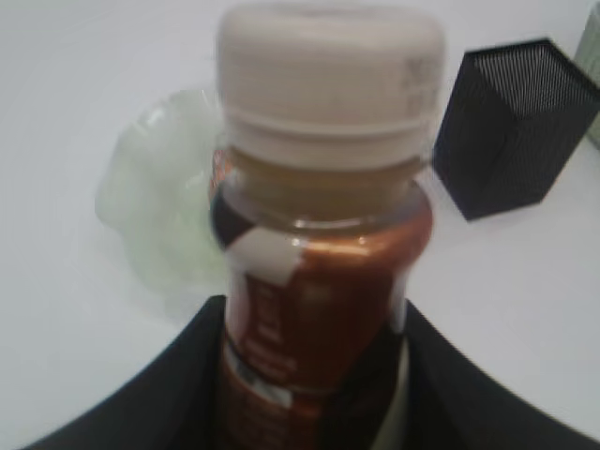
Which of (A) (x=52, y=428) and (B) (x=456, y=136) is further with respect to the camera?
(B) (x=456, y=136)

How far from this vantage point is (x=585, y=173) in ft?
1.414

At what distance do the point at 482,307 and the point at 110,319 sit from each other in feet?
0.879

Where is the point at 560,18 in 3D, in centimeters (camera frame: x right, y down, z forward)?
(34.8, -25.7, 62.4)

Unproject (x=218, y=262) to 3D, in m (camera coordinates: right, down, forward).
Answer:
(-0.064, 0.041, 0.357)

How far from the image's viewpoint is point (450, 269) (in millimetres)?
360

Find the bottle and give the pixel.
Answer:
[323, 244]

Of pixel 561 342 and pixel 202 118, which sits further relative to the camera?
pixel 202 118

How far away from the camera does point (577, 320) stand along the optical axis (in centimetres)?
33.1

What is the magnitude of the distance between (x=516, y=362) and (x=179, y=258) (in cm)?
24.9

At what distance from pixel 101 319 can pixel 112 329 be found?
1.3 cm

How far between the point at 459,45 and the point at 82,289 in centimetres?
50.2

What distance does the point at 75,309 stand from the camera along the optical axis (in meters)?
0.335

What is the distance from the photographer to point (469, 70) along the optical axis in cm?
33.8

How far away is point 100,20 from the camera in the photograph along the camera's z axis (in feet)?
2.004

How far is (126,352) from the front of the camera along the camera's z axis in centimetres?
31.3

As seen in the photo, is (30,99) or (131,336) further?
(30,99)

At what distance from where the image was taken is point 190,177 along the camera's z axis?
0.395 metres
